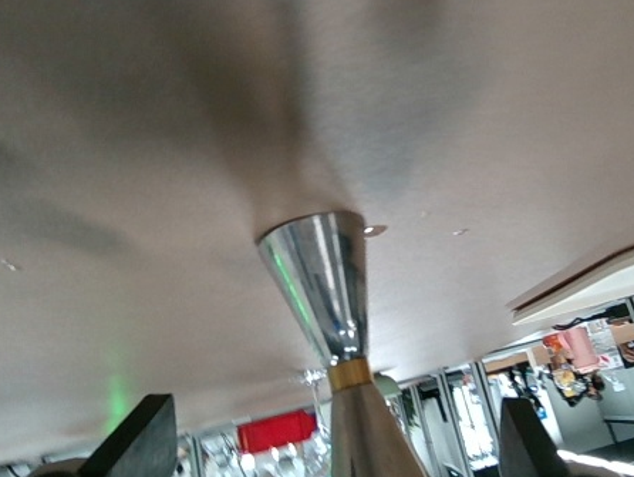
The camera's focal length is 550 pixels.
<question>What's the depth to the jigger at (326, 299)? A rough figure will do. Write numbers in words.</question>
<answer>Eight inches.</answer>
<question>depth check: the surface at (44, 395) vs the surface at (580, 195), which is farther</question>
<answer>The surface at (44, 395).</answer>
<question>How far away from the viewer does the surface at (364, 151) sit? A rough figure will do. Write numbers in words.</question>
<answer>Six inches.</answer>
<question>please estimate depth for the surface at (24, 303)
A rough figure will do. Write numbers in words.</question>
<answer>Nine inches.</answer>
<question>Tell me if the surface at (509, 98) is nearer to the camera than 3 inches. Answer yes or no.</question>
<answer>No.</answer>
